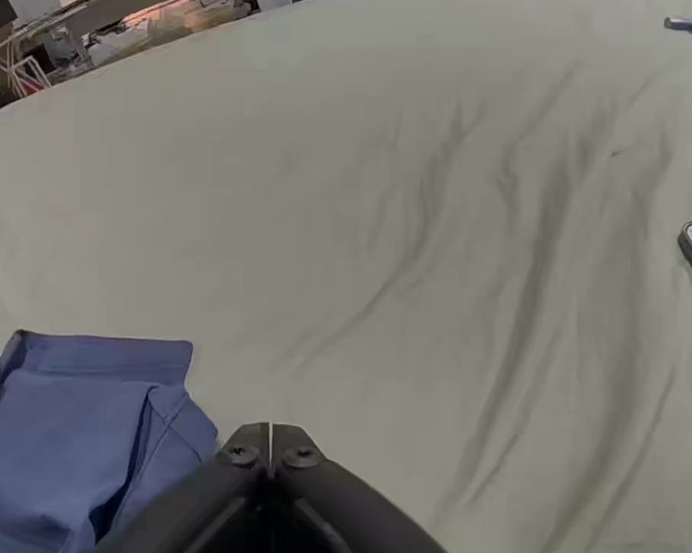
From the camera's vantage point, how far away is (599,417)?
179mm

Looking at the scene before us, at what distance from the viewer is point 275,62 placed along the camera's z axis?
1.845 feet

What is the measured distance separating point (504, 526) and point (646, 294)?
147mm

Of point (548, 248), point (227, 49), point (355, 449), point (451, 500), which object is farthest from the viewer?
point (227, 49)

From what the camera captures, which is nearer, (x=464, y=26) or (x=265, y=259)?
(x=265, y=259)

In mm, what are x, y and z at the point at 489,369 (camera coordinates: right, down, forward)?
(73, 47, 210)

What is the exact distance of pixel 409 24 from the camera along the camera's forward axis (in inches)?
22.38

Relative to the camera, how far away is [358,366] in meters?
0.226

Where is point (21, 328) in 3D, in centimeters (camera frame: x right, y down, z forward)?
(-25.7, 4.8, 27.8)

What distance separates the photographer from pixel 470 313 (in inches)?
9.19

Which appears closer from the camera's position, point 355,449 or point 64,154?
point 355,449

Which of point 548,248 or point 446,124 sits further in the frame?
point 446,124

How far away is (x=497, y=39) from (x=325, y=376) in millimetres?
474

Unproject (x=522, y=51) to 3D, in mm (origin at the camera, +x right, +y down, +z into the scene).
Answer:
(216, -253, 438)

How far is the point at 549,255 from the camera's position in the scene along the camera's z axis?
9.70 inches

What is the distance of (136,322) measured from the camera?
27.0 cm

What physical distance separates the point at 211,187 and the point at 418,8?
51.0cm

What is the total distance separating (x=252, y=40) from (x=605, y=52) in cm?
58.2

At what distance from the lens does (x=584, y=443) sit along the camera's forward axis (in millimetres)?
174

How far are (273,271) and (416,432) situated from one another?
14.1cm

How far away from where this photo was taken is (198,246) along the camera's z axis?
1.029 ft

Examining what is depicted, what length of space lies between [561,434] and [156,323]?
9.67 inches

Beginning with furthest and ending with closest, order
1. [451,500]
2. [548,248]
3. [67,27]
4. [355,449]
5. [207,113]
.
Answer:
[67,27], [207,113], [548,248], [355,449], [451,500]
